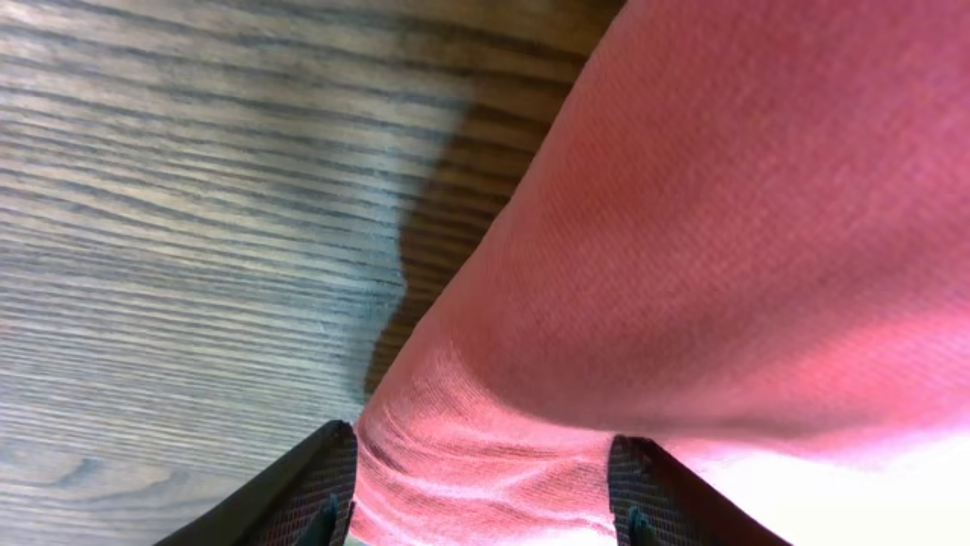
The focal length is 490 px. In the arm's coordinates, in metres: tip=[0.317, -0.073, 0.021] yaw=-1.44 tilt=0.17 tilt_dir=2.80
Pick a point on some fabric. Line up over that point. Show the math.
Fabric: pixel (705, 301)
Going straight down, the gripper lands at: (485, 415)
Error right in the picture ≈ 0.035 m
Error up in the picture ≈ 0.036 m
Picture right, in the arm's axes = (cos(yaw), sin(yaw)) = (cos(-1.44), sin(-1.44)) = (0.130, -0.991)
Picture up, in the arm's axes = (-sin(yaw), cos(yaw)) = (0.991, 0.130)
Move = error right × picture right + error up × picture up = 0.035 × (0.130, -0.991) + 0.036 × (0.991, 0.130) = (0.040, -0.030) m
Goal = tip + move = (0.317, -0.073) + (0.040, -0.030) = (0.357, -0.103) m
Length of the move = √(0.040² + (-0.030)²) = 0.050 m
Lined up before moving (within 0.02 m)? 0.050 ≥ 0.02, so no
